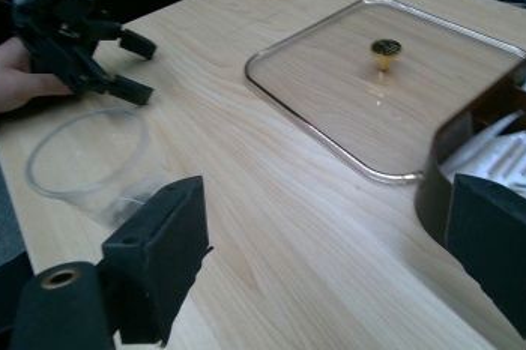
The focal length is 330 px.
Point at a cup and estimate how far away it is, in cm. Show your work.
Position in the image: (93, 168)
Endpoints: (62, 199), (146, 126)
Apparent size = √((146 − 62)² + (199 − 126)²) = 111 px
Real size ≈ 7.1 cm
Distance from the camera = focal length × real size ÷ apparent size = 330 × 7.1 ÷ 111 = 21.1 cm
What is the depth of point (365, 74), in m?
0.364
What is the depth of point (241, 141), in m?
0.315
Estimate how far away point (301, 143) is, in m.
0.307
